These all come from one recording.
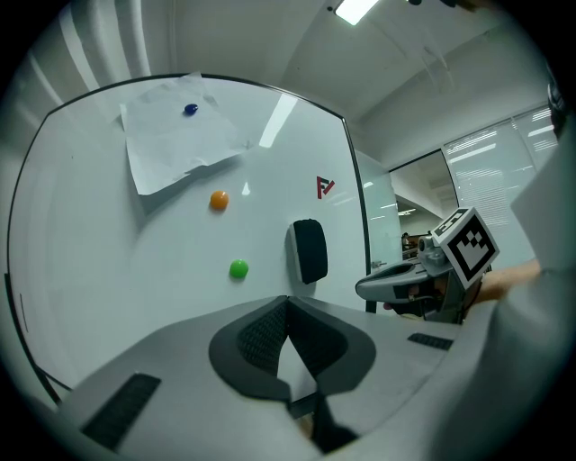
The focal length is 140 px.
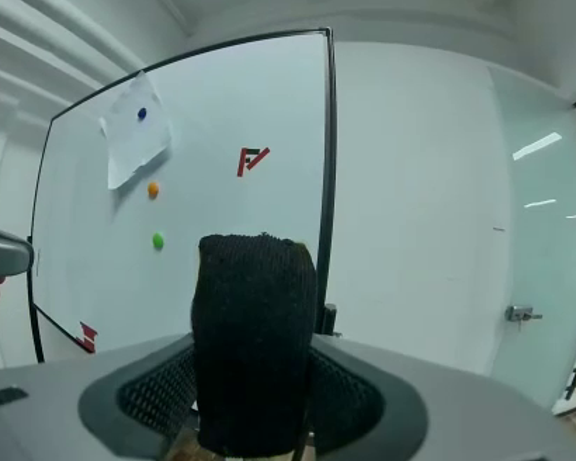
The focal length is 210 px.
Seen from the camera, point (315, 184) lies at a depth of 36 cm.
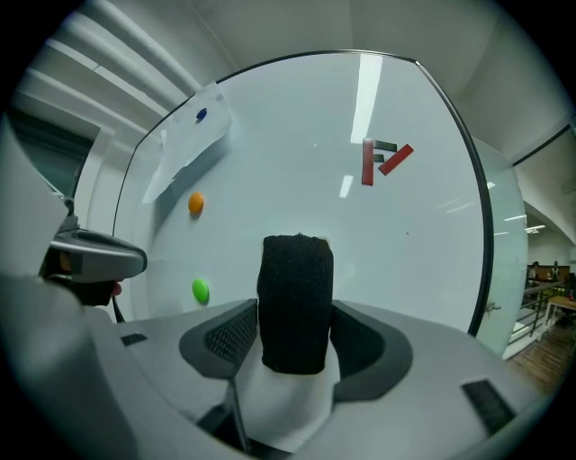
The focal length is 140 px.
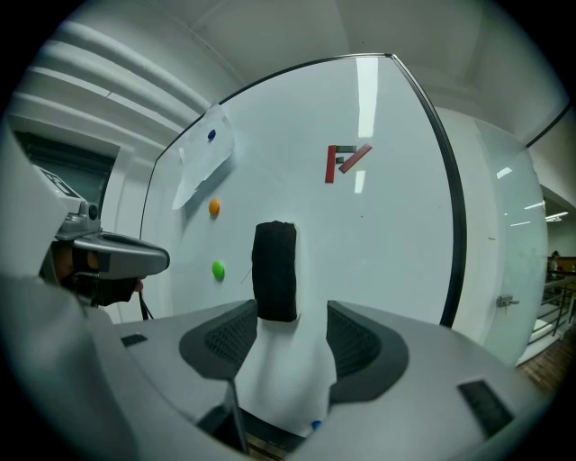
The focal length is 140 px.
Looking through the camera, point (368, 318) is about 7 cm away.
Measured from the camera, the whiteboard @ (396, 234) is 12 cm away.
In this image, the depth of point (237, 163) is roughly 23 cm.
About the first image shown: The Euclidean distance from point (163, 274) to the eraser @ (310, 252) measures 25 cm.
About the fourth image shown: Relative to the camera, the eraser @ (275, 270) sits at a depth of 14 cm.
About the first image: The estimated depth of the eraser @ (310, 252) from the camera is 24 cm.
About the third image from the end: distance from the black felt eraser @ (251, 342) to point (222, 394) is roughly 3 cm
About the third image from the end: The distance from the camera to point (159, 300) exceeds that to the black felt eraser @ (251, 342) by 31 cm.
